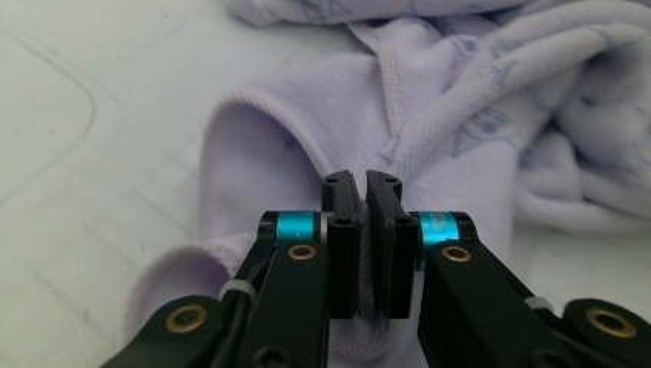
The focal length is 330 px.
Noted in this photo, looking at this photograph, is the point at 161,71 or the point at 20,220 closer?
the point at 20,220

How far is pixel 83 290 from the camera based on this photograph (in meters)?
0.110

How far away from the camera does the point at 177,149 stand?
141 mm

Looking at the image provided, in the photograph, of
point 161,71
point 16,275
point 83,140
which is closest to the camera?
point 16,275

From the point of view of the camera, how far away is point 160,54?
168 mm

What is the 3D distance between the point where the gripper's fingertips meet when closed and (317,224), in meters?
0.035

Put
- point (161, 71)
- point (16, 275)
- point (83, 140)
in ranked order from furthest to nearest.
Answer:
point (161, 71)
point (83, 140)
point (16, 275)

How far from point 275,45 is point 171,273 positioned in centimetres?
13.6

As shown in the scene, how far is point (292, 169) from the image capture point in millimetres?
116

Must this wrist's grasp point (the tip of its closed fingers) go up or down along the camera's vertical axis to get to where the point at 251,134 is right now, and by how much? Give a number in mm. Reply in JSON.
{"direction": "up", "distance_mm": 24}

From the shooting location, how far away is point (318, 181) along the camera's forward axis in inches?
4.59

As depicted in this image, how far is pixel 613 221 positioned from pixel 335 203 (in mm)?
131

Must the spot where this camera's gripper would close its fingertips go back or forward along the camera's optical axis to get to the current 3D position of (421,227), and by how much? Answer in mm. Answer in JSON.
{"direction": "back", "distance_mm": 33}

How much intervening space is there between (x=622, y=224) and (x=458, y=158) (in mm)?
84

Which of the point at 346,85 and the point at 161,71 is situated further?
the point at 161,71

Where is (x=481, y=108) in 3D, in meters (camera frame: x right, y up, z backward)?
(0.058, 0.028, -0.123)

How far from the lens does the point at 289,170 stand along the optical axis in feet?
0.379

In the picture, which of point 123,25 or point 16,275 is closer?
point 16,275

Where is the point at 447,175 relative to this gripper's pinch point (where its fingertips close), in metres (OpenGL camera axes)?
(0.033, 0.010, -0.004)

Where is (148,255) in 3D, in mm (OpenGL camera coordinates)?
(-63, -25, -118)

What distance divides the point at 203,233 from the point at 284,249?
0.047 meters

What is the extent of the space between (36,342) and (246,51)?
14.9cm

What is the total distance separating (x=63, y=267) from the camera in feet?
0.370

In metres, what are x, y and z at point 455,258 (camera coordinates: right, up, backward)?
(0.027, -0.016, -0.070)

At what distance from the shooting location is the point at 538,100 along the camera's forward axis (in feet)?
0.425

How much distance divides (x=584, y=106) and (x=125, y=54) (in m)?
0.214

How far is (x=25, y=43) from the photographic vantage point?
0.162 meters
